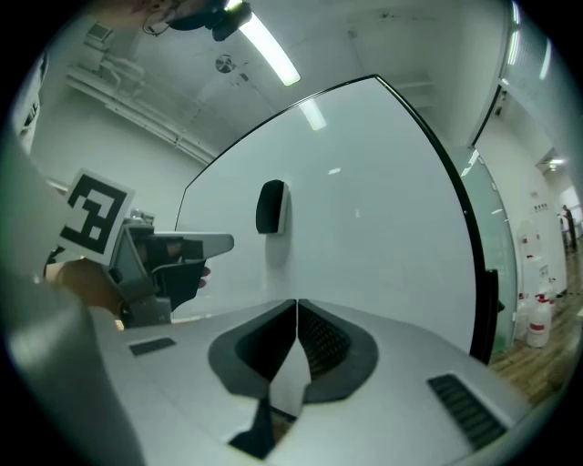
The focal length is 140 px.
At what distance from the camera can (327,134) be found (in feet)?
0.898

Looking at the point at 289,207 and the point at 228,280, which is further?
the point at 228,280

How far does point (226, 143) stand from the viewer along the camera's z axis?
2.082m

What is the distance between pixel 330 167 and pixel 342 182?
46 mm

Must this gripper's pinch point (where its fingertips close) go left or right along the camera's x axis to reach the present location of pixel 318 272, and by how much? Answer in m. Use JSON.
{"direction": "right", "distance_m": 0.045}

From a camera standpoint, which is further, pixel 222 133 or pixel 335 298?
pixel 222 133

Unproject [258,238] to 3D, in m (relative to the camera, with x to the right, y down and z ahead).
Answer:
(-0.082, 0.017, 0.300)

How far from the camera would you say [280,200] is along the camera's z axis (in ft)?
0.852

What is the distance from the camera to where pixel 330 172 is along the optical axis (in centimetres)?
24.8

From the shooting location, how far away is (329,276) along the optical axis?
0.206 metres

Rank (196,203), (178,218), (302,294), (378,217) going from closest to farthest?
(378,217) < (302,294) < (196,203) < (178,218)

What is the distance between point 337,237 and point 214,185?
0.536m

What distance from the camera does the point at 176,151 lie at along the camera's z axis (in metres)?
1.522

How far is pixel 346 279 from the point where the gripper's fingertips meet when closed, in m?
0.120

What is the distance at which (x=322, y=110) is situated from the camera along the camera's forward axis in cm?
30.2

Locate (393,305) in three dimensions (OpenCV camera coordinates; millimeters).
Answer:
(133, 101, 150)

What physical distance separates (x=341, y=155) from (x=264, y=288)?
12.10 inches

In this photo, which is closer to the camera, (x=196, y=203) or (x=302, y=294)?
(x=302, y=294)

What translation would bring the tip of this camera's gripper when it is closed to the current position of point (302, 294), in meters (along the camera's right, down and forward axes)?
(0.020, 0.054, 0.113)

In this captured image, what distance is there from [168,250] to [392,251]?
26.4cm

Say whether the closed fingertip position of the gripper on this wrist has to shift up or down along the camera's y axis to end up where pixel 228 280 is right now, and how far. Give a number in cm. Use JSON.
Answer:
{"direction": "down", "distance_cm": 7.5}

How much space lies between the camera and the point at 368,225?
0.634 ft

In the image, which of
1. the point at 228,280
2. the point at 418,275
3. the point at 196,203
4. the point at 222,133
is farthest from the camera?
the point at 222,133

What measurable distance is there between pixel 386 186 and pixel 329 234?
123mm

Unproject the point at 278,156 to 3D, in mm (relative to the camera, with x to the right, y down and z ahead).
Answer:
(-45, -200, 338)

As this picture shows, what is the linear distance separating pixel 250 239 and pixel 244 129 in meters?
2.585

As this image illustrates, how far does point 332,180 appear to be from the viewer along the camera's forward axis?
9.46 inches
